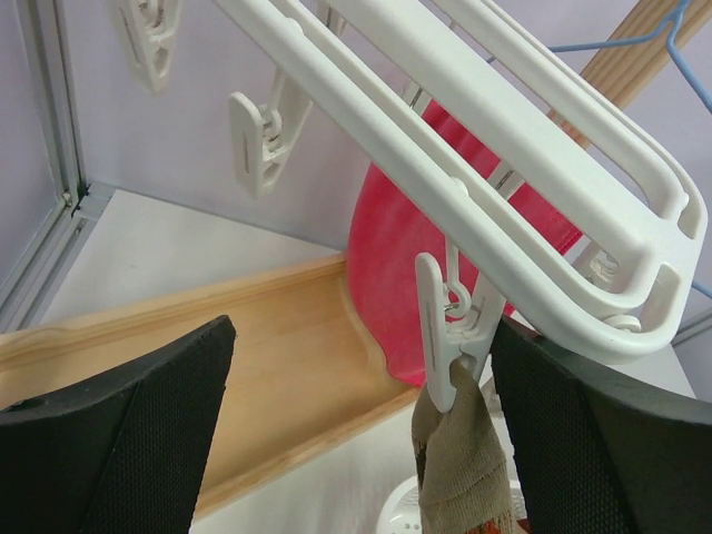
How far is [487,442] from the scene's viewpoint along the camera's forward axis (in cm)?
13.0

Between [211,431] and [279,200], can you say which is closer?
[211,431]

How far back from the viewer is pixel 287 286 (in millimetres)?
616

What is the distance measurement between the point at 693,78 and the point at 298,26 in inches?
11.00

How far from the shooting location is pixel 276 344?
57.7 centimetres

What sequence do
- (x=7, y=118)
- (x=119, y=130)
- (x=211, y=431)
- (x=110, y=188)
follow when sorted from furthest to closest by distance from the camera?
(x=110, y=188) → (x=119, y=130) → (x=7, y=118) → (x=211, y=431)

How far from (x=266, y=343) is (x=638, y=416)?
0.539m

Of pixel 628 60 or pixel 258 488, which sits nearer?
pixel 628 60

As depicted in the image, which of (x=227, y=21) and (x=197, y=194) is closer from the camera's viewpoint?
(x=227, y=21)

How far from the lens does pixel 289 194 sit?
25.90 inches

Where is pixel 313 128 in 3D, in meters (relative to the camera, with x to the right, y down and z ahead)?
(-0.065, -0.184, 0.572)

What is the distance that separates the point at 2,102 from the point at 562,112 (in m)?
0.552

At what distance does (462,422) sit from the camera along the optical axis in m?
0.130

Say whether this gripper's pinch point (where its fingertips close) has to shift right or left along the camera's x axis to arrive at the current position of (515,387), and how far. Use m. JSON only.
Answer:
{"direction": "right", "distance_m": 0.044}

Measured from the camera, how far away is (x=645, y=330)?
0.390 feet

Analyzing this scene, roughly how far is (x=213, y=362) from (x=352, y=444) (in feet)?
1.498

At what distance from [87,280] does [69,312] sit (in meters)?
0.047

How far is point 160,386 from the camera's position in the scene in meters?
0.095

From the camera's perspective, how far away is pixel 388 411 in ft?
1.744

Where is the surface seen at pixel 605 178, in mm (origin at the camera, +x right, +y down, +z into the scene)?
(83, -31, 148)

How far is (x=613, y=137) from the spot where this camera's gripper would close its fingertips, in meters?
0.135

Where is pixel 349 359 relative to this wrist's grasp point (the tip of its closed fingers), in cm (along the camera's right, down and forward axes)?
(-1.6, 10.8, 45.7)

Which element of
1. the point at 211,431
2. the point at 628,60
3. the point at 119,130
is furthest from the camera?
the point at 119,130

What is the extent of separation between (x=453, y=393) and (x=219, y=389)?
0.072 meters

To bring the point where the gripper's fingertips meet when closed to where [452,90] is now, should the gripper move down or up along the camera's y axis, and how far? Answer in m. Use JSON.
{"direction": "up", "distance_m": 0.081}

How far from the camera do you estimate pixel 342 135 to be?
579 mm

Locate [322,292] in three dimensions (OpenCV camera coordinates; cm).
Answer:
(-6.1, 3.5, 65.6)
